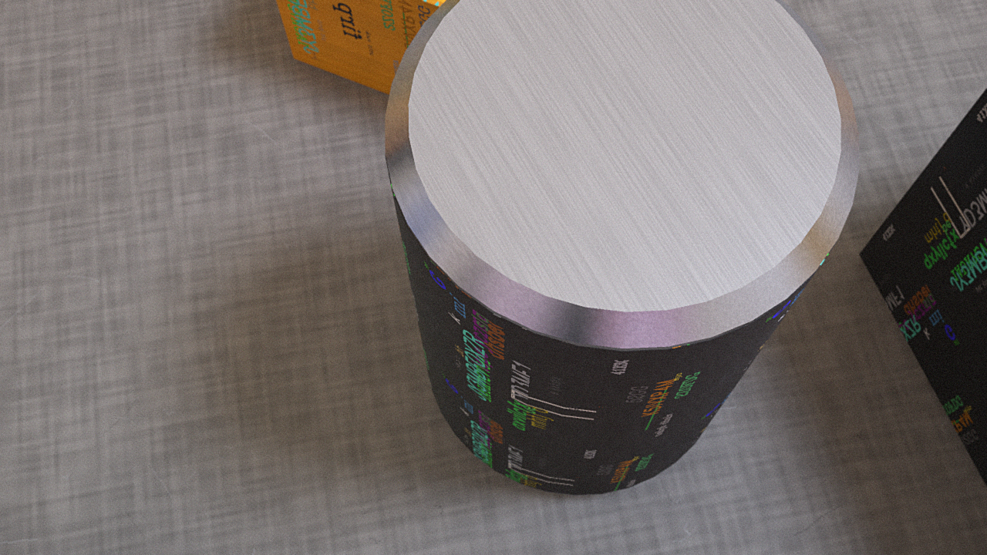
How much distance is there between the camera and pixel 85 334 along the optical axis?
0.852 ft

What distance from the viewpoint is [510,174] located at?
0.500ft

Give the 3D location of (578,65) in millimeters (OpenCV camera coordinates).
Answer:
(13, -33, 160)

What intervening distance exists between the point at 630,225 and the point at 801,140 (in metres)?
0.030

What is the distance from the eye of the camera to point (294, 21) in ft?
0.899

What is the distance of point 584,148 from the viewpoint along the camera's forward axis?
0.154 metres

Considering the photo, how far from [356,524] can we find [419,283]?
0.091m

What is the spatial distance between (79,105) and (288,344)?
0.314 feet

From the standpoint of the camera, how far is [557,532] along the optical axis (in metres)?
0.240

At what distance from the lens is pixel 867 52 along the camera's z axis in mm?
293

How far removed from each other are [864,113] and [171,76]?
0.195 meters

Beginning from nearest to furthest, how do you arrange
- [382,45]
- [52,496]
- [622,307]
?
[622,307] < [52,496] < [382,45]

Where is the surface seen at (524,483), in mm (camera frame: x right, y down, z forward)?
(7, 48, 238)

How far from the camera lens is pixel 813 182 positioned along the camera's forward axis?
0.152m

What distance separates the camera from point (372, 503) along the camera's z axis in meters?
0.242

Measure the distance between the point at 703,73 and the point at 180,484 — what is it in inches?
6.26

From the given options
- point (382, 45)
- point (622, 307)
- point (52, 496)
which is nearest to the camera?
point (622, 307)

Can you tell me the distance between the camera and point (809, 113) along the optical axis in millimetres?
156

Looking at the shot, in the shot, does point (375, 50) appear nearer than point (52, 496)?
No

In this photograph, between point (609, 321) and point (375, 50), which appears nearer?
point (609, 321)

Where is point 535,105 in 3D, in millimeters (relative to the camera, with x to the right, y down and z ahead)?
(6, -26, 157)
